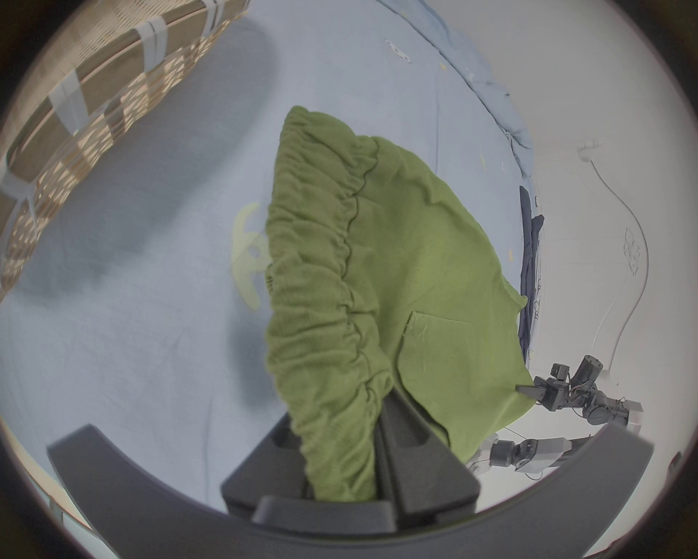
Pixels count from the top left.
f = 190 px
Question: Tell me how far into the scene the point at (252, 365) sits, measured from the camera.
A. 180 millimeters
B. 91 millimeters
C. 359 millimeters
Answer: B. 91 millimeters

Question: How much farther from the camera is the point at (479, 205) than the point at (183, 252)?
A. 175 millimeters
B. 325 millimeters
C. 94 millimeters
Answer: A. 175 millimeters

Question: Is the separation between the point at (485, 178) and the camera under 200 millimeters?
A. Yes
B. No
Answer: B. No

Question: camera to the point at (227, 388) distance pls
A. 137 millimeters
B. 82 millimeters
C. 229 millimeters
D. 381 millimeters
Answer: B. 82 millimeters

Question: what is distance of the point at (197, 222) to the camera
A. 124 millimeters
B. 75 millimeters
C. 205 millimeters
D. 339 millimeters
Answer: B. 75 millimeters

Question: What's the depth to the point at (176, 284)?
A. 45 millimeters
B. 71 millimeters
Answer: B. 71 millimeters

